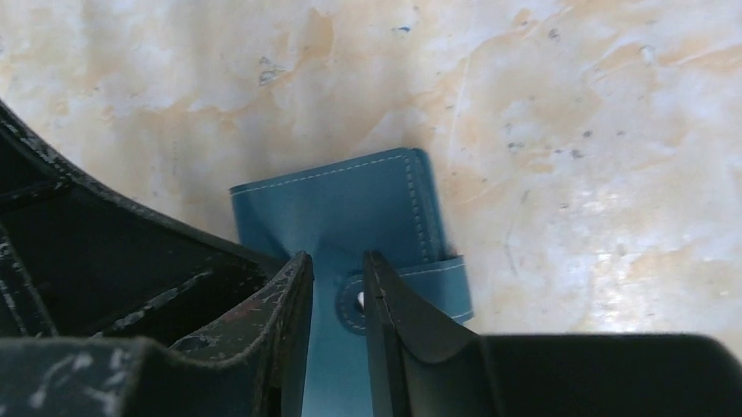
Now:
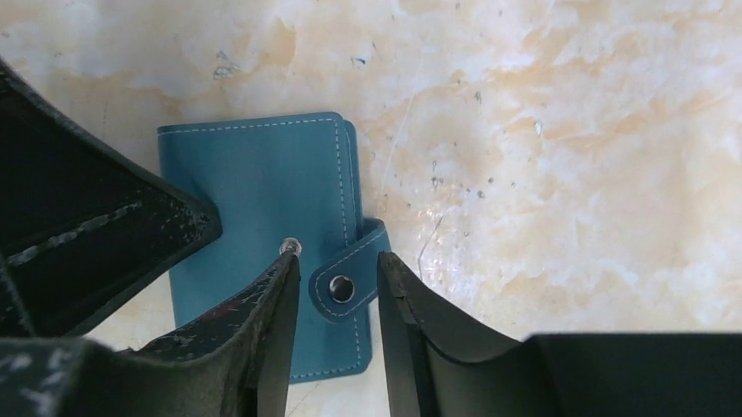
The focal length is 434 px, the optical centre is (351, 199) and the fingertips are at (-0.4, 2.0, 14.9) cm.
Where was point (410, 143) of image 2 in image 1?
[474, 108]
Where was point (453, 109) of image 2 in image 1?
[523, 57]
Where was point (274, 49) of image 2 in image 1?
[313, 41]
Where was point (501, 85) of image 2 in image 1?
[584, 13]
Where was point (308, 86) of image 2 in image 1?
[352, 70]
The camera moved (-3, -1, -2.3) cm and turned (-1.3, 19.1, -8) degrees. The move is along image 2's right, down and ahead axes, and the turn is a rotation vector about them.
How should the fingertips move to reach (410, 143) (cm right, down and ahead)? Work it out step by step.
Match in image 1: (474, 108)
Lens distortion: small
Corrected for the turn = (474, 108) rotated by (1.3, -19.1, 8) degrees = (338, 109)
Disparity in x = 338 − 410 = -72 px
Pixels from centre = 338 − 351 = -13 px
Depth = (focal length × move right − pixels from centre × move ahead) / disparity = (434 × (-3) − (-13) × (-2.3)) / (-72) = (-1302 − 29.9) / (-72) = -1331.9 / (-72) = 18.5 cm
Right of the camera = (x − centre x) × depth / focal length = (410 − 351) × 18.5 / 434 = 2.5 cm
Down from the camera = (y − centre y) × depth / focal length = (143 − 199) × 18.5 / 434 = -2.4 cm
Offset = (right, down, depth) − fingertips = (2.5, -2.4, 18.5) − (-0.4, 2.0, 14.9) = (2.9, -4.4, 3.6) cm
Between the fingers? no
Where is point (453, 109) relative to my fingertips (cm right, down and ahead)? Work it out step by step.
Match in image 1: (523, 57)
Lens distortion: small
Corrected for the turn = (523, 57) rotated by (1.3, -19.1, 8) degrees = (388, 71)
Disparity in x = 388 − 453 = -65 px
Pixels from centre = 388 − 351 = 37 px
Depth = (focal length × move right − pixels from centre × move ahead) / disparity = (434 × (-3) − 37 × (-2.3)) / (-65) = (-1302 − (-85.1)) / (-65) = -1216.9 / (-65) = 18.7 cm
Right of the camera = (x − centre x) × depth / focal length = (453 − 351) × 18.7 / 434 = 4.4 cm
Down from the camera = (y − centre y) × depth / focal length = (109 − 199) × 18.7 / 434 = -3.9 cm
Offset = (right, down, depth) − fingertips = (4.4, -3.9, 18.7) − (-0.4, 2.0, 14.9) = (4.8, -5.9, 3.8) cm
Between the fingers? no
